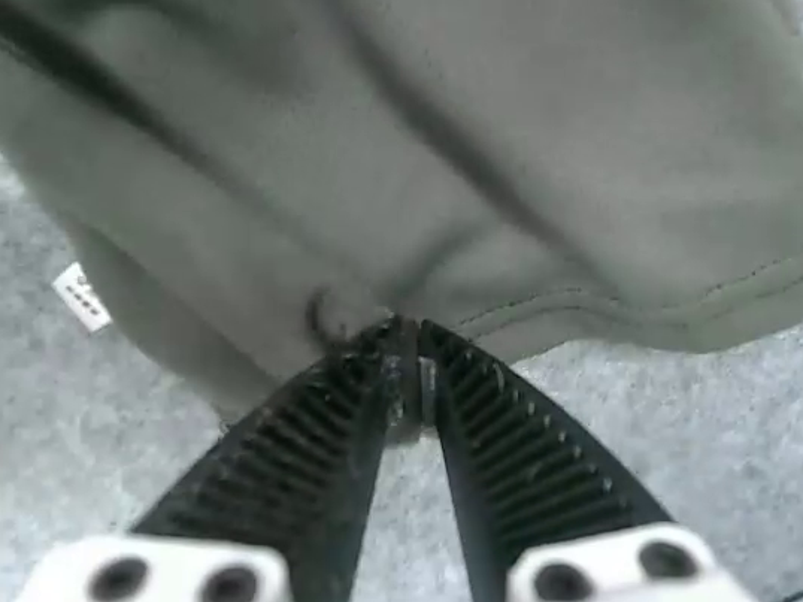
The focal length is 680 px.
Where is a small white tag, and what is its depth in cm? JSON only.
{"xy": [72, 284], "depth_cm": 17.3}
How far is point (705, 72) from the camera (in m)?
0.145
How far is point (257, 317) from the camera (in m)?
0.161
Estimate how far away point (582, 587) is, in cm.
7.5
